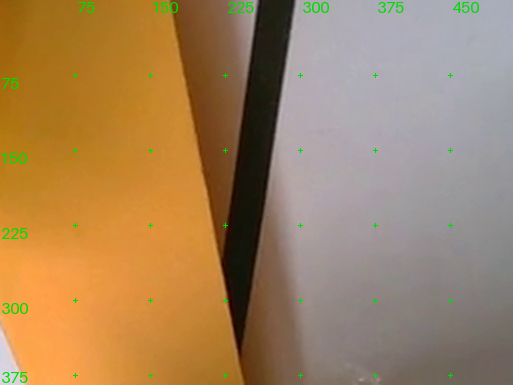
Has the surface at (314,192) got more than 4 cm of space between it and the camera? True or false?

true

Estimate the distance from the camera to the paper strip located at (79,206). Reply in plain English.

The paper strip located at (79,206) appears at a camera distance of 8.6 cm.

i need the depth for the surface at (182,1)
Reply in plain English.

The distance between the lens and the surface at (182,1) is 7.7 cm.

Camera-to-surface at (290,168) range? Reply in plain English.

The range from the camera to the surface at (290,168) is 7.2 cm.

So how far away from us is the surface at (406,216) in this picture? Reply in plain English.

From the look of it, the surface at (406,216) is 6.6 cm from the camera.

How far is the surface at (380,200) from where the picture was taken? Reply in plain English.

Seen from the camera, the surface at (380,200) lies at a depth of 6.7 cm.

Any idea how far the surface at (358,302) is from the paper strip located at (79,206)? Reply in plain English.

The segment joining the surface at (358,302) and the paper strip located at (79,206) has a length of 3.4 cm.

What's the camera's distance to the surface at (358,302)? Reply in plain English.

From the viewpoint of this photo, the surface at (358,302) is 6.9 cm away.

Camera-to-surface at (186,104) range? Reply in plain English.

From the look of it, the surface at (186,104) is 7.6 cm from the camera.

